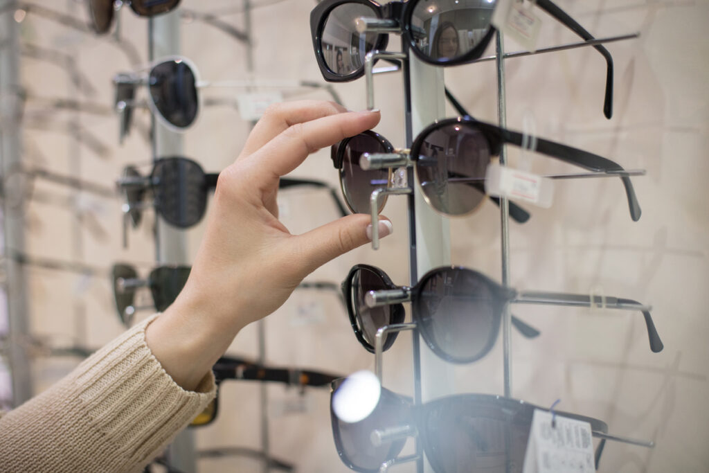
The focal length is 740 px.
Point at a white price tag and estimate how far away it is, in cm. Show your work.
Pixel: (518, 185)
Edge pixels: (485, 176), (553, 195)
Span in the image = sqrt((553 - 485)^2 + (195 - 176)^2) = 71 px
Physical span: about 3.7 cm
Distance from the camera = focal length * physical span / span in the image = 740 * 3.7 / 71 = 38.6 cm
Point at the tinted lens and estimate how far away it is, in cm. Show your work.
Pixel: (453, 168)
Edge pixels: (451, 214), (455, 123)
Span in the image = sqrt((455 - 451)^2 + (214 - 123)^2) = 91 px
Physical span: about 4.9 cm
Distance from the camera = focal length * physical span / span in the image = 740 * 4.9 / 91 = 39.8 cm
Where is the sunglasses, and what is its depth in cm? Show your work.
Pixel: (452, 309)
Edge pixels: (347, 307), (651, 318)
Span in the image = sqrt((651 - 347)^2 + (318 - 307)^2) = 304 px
Physical span: about 17.4 cm
Distance from the camera = focal length * physical span / span in the image = 740 * 17.4 / 304 = 42.4 cm
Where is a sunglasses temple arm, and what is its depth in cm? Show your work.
Pixel: (574, 160)
Edge pixels: (478, 122), (640, 204)
Span in the image = sqrt((640 - 478)^2 + (204 - 122)^2) = 182 px
Physical span: about 10.3 cm
Distance from the camera = focal length * physical span / span in the image = 740 * 10.3 / 182 = 41.9 cm
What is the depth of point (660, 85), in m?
0.478
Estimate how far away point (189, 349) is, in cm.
46.2
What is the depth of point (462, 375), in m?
0.576
